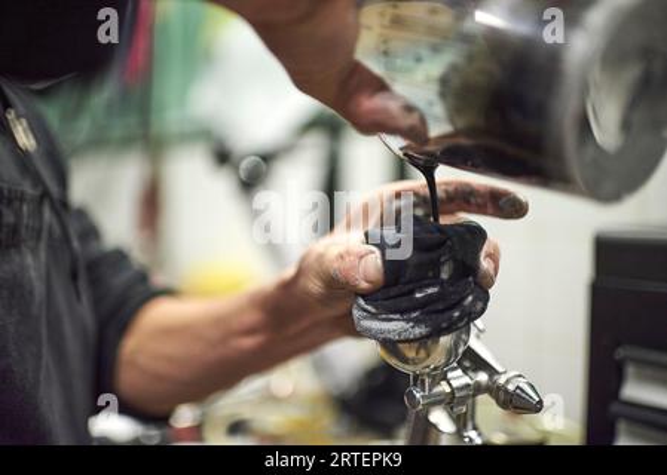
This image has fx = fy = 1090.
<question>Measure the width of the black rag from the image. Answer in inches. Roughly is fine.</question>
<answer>About 4 inches, judging by the image.</answer>
